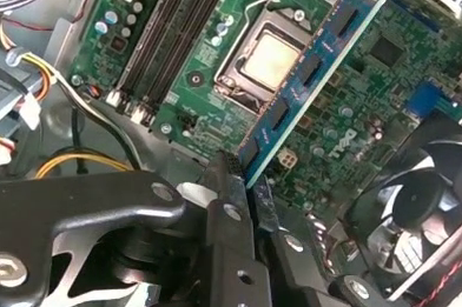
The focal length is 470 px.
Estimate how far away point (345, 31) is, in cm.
14.0
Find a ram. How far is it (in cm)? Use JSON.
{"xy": [319, 53], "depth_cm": 14.9}
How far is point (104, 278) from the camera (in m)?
0.110
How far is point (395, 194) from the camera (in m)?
0.296
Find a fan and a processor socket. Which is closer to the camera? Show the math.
Fan: pixel (423, 195), depth ≈ 26.5 cm
Processor socket: pixel (264, 53), depth ≈ 31.7 cm
Compare the depths: 26.5 < 31.7
Closer: fan
